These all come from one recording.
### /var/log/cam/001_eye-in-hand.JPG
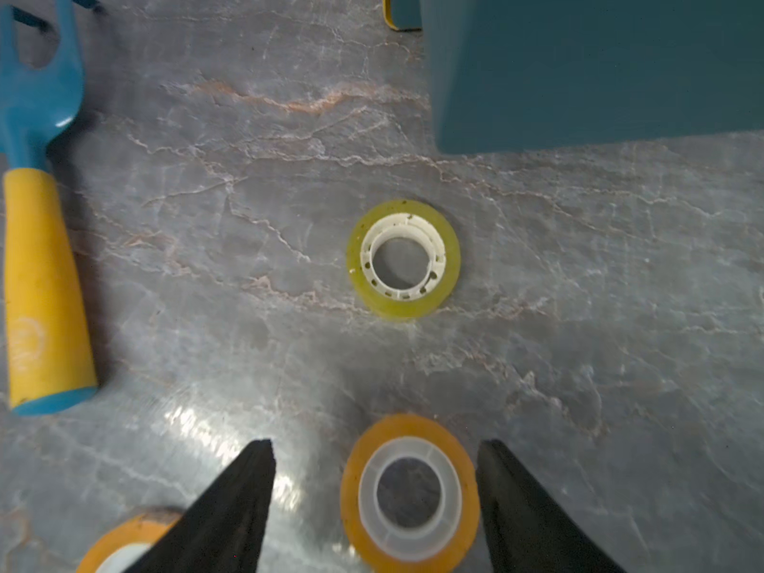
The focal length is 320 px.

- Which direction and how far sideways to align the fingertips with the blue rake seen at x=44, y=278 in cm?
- 14.0 centimetres left
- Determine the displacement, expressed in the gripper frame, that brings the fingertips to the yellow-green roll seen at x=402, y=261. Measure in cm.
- 1.3 centimetres right, 2.8 centimetres up and 7.4 centimetres forward
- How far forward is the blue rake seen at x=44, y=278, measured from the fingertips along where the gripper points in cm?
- 5.8 centimetres
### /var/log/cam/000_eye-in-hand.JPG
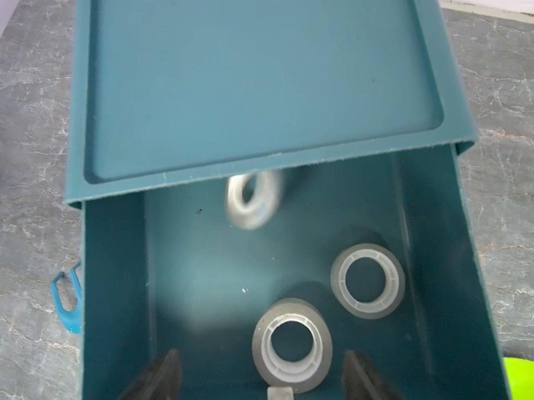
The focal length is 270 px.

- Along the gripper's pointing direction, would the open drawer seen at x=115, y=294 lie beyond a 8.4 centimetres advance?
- no
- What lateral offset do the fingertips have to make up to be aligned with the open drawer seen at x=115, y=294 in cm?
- 8.0 centimetres left
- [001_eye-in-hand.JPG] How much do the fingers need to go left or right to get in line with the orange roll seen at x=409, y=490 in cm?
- 1.4 centimetres right
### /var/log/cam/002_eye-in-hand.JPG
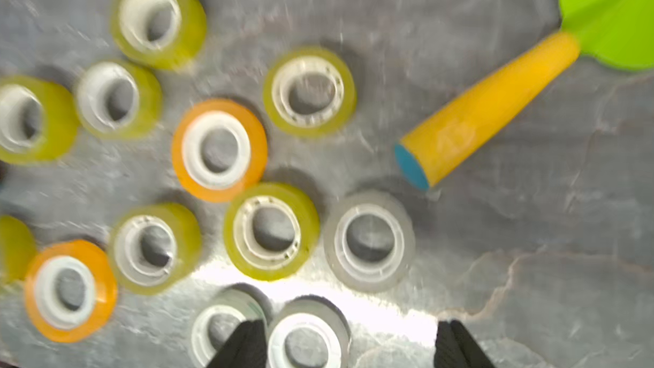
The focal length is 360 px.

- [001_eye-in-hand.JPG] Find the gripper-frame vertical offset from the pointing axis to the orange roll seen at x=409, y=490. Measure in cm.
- 4.1 centimetres down
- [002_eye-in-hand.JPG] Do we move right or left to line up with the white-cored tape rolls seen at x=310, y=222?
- left
